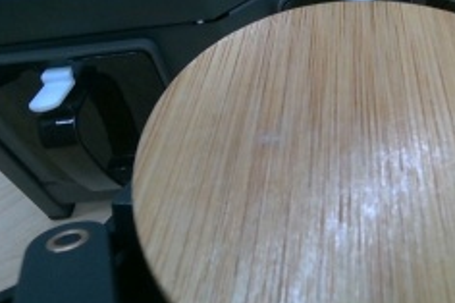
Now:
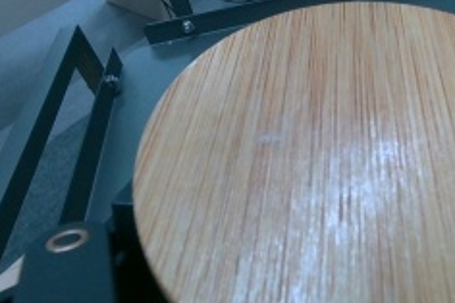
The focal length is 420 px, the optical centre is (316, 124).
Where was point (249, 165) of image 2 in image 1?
moved
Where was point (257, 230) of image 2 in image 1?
moved
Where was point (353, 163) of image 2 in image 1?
moved
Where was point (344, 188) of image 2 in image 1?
moved
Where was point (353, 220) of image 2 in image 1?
moved
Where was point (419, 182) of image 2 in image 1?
moved
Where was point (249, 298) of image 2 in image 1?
moved
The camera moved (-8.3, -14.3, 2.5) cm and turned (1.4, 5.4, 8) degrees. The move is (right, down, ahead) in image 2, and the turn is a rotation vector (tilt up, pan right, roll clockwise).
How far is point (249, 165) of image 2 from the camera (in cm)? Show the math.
Same point in image 1: it moved, so can't triangulate
Depth by eye ≈ 7.2 cm
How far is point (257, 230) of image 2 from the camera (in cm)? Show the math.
Same point in image 1: it moved, so can't triangulate
Depth by eye ≈ 6.4 cm
